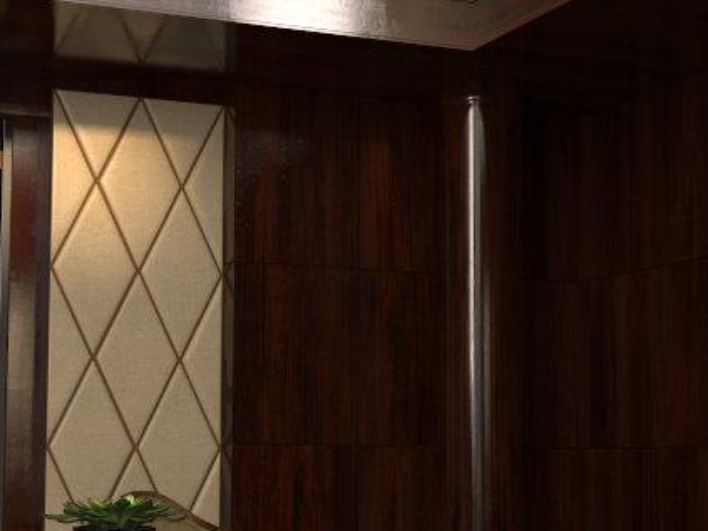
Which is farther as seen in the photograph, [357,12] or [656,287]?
[656,287]

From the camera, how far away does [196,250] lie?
16.5 ft

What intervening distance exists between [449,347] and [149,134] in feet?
4.04

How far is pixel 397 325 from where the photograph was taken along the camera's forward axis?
520 centimetres

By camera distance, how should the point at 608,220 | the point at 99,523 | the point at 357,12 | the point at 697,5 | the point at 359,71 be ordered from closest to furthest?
the point at 99,523
the point at 697,5
the point at 357,12
the point at 359,71
the point at 608,220

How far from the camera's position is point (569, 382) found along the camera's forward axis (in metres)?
5.45

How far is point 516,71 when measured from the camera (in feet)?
16.2

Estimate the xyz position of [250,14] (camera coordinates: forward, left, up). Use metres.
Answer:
(4.39, 0.31, 0.74)

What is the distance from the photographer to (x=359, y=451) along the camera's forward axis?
5073mm

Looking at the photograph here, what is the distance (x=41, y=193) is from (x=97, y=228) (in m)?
0.25

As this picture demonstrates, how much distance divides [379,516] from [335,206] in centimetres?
108

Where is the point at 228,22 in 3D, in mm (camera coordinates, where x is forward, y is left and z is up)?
(4361, 369, 709)

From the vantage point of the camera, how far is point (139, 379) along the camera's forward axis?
487 cm

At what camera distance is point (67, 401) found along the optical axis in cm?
477

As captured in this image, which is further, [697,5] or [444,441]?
[444,441]

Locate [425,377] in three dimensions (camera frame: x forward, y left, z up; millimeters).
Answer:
(5217, -251, -394)

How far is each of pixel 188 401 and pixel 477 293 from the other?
103 centimetres

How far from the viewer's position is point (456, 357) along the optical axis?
194 inches

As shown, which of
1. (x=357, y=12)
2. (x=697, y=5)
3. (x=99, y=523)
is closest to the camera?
(x=99, y=523)

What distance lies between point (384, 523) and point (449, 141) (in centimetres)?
132

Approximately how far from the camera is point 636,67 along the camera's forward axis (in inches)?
193

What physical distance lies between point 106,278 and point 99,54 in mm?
734

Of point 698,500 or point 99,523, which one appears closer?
point 99,523
